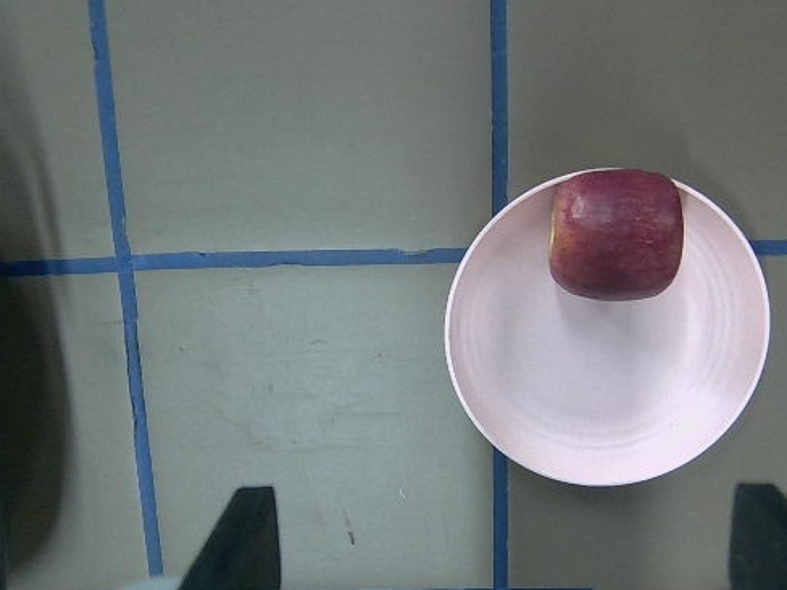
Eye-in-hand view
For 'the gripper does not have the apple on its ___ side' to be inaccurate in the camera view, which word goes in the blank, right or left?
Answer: right
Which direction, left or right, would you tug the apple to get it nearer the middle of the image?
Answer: left
